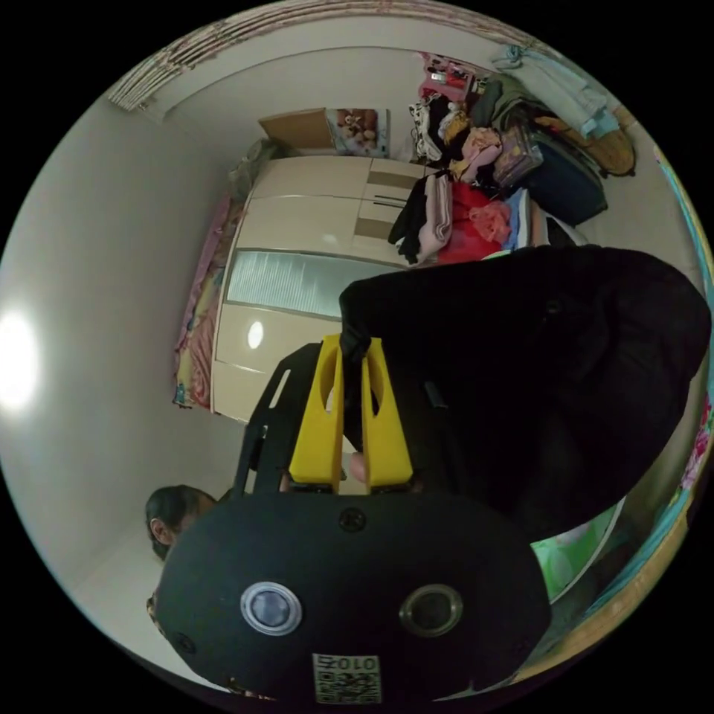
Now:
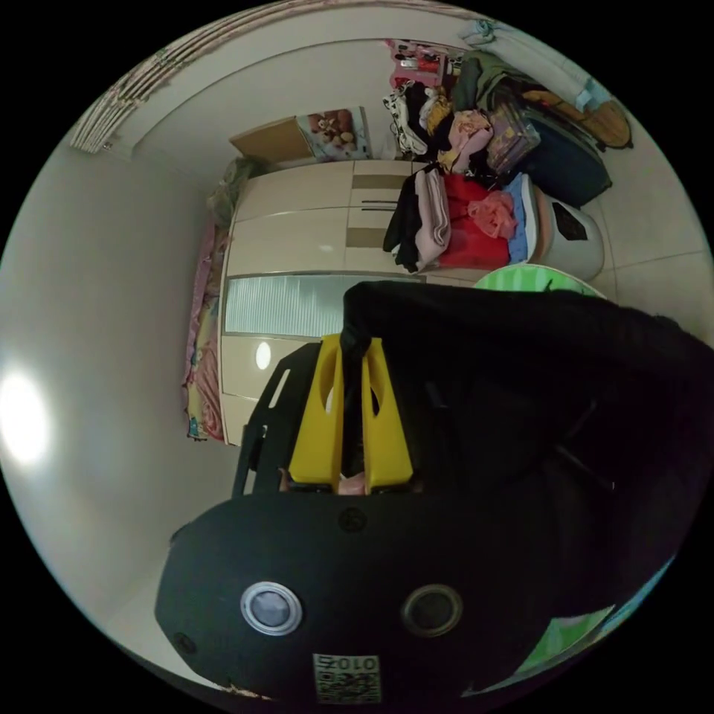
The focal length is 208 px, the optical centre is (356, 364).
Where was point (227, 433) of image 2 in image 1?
[214, 400]
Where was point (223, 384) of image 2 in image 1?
[217, 351]
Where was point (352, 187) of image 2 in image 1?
[367, 182]
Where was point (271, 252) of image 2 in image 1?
[283, 230]
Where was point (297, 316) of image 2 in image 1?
[300, 293]
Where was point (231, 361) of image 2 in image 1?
[229, 330]
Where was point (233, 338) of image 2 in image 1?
[233, 307]
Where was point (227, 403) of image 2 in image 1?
[218, 370]
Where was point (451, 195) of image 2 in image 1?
[456, 200]
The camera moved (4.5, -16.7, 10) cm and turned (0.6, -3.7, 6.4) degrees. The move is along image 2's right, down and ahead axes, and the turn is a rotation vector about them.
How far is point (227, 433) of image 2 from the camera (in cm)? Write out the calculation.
Match in image 1: (214, 400)
Lens distortion: too large to triangulate
Estimated depth: about 214.3 cm
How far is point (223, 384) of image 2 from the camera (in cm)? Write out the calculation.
Match in image 1: (217, 351)
Lens distortion: too large to triangulate
Estimated depth: about 201.4 cm
